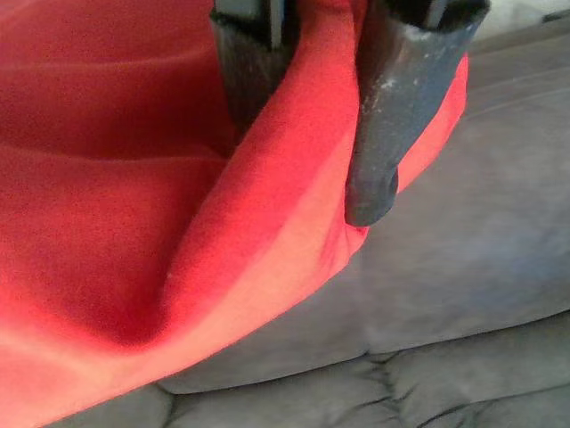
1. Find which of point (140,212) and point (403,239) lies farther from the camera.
point (403,239)
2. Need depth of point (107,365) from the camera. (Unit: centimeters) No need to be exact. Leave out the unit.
6
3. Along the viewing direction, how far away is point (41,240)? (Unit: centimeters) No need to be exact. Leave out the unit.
6
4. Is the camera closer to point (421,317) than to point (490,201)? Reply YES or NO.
NO
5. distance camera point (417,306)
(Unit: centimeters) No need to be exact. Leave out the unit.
63
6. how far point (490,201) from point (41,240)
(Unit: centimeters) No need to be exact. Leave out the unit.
52
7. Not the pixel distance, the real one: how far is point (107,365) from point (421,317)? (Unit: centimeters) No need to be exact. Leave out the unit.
69
